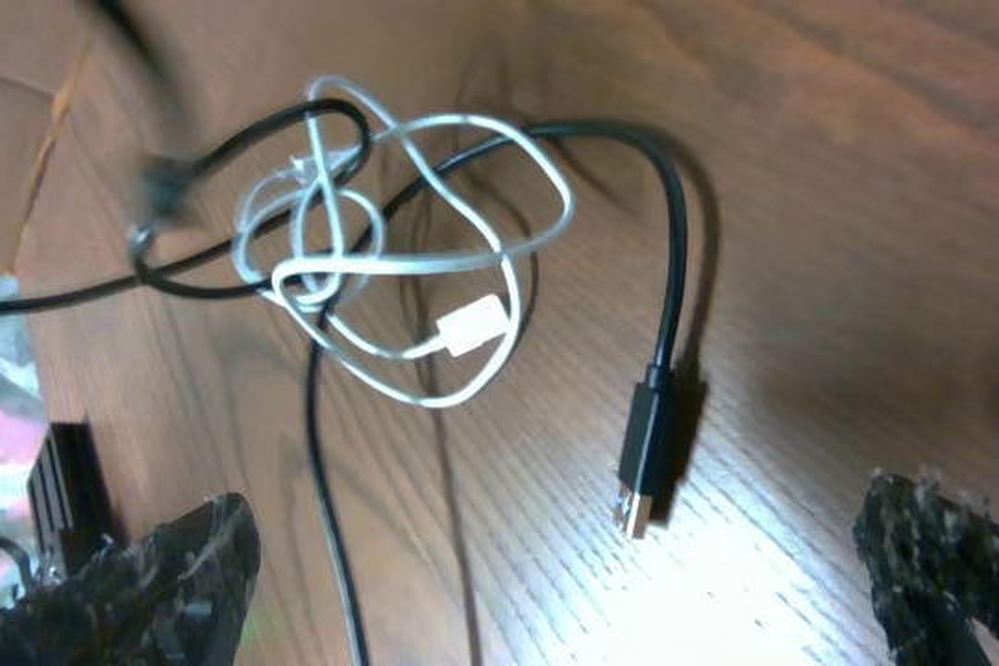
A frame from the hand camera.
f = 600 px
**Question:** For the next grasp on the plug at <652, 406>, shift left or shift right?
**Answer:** right

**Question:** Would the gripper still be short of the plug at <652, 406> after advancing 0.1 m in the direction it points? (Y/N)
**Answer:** N

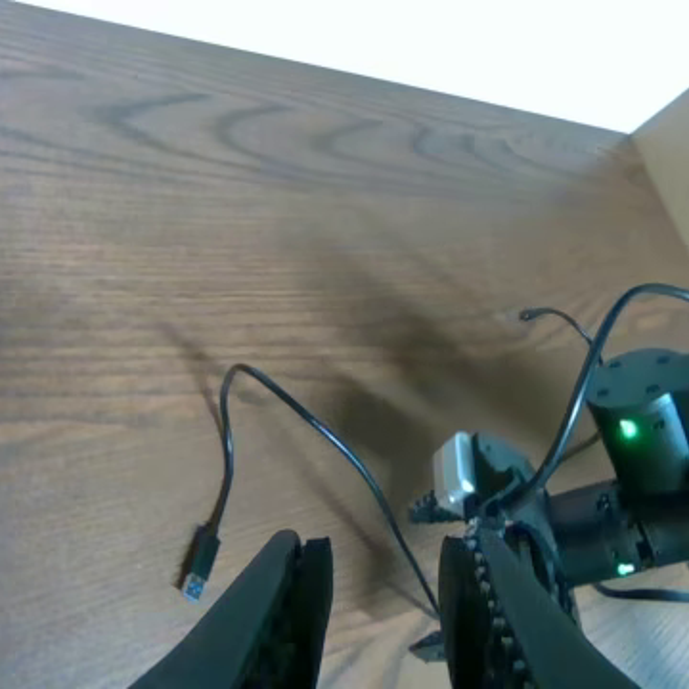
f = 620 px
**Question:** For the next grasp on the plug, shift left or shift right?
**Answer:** left

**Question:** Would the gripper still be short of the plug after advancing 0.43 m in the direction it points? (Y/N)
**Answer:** N

